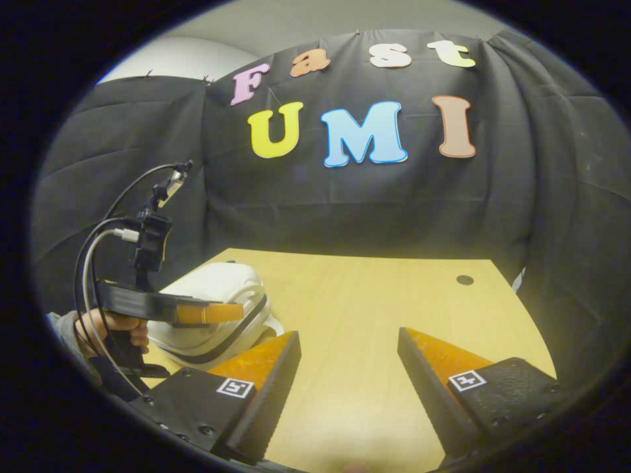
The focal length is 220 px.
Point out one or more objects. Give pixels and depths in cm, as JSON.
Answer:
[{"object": "table", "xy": [383, 308], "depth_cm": 45.0}]

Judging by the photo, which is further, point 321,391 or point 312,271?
point 312,271

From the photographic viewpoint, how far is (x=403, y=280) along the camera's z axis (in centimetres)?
54.1

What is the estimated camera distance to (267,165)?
91.0cm

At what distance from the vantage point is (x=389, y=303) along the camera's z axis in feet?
1.528

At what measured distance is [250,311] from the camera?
348mm

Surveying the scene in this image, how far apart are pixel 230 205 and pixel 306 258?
60.6cm

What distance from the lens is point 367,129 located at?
0.671 metres

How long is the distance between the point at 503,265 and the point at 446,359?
2.809ft

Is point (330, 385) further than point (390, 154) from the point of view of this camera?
No

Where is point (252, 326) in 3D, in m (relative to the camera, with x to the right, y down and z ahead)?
(-0.125, 0.188, 0.348)

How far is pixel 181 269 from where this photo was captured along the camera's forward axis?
1.029 m

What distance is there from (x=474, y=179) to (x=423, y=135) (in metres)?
0.259

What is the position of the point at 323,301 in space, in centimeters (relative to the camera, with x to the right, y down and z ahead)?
(1.6, 19.1, 51.4)

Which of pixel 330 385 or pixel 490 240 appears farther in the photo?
pixel 490 240

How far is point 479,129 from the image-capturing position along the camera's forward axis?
0.479 m

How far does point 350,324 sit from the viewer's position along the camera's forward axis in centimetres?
41.9

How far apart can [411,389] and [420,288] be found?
32.4cm
